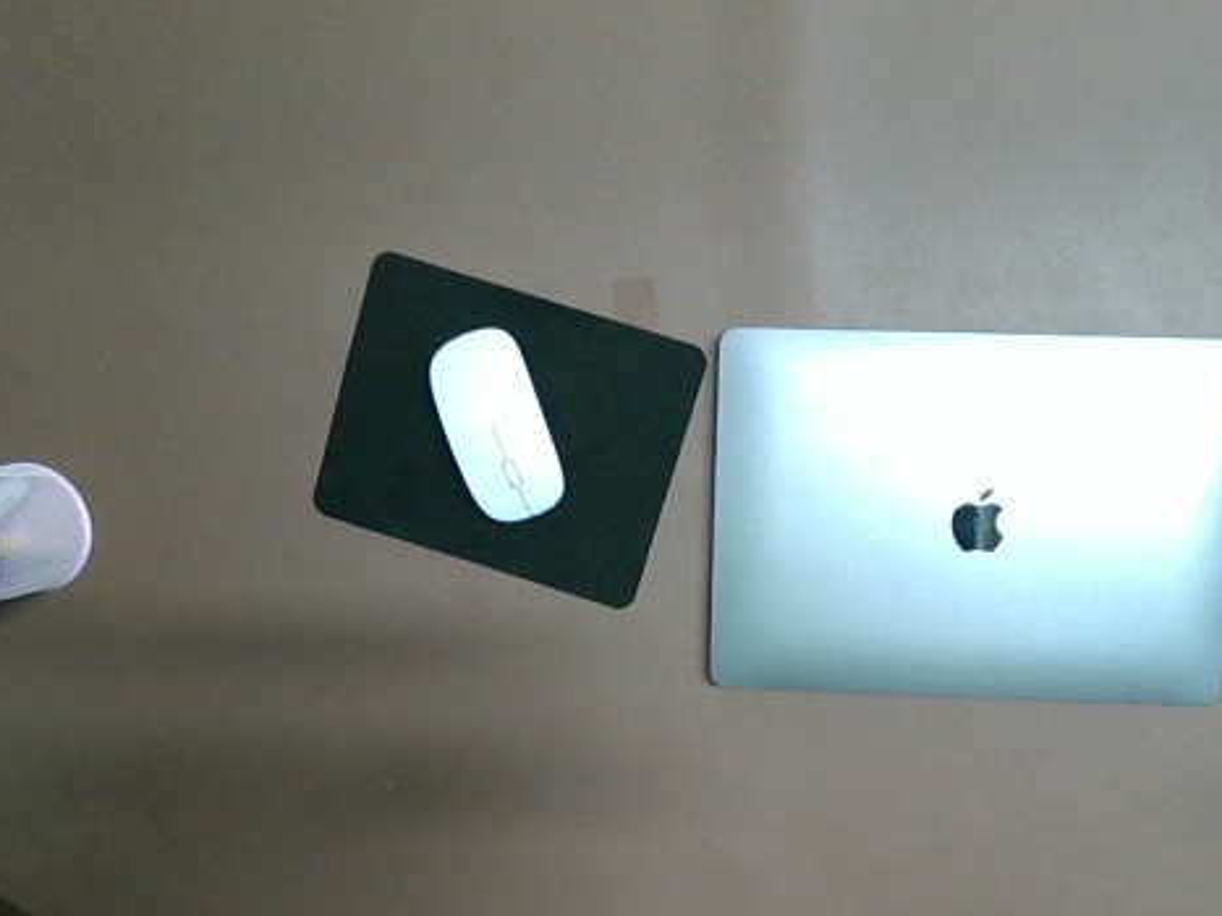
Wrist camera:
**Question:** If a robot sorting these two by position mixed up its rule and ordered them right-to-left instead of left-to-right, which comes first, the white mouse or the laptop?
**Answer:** the laptop

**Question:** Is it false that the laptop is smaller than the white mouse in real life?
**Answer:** yes

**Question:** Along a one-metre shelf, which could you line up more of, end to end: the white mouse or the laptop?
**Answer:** the white mouse

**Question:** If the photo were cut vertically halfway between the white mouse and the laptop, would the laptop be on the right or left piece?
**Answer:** right

